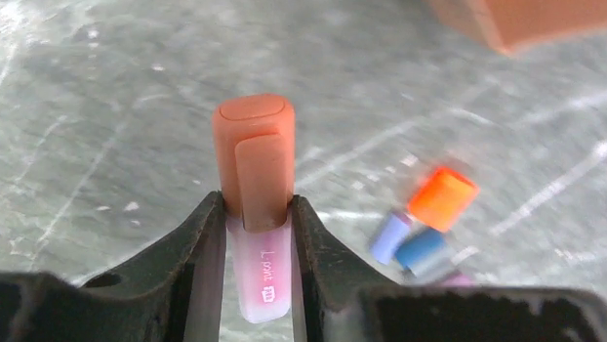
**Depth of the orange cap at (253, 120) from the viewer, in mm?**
About 112 millimetres.

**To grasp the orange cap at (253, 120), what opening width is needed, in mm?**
It measures about 22 millimetres.

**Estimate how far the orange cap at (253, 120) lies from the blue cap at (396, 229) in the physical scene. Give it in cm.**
15.9 centimetres

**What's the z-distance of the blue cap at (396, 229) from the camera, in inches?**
Around 9.5 inches.

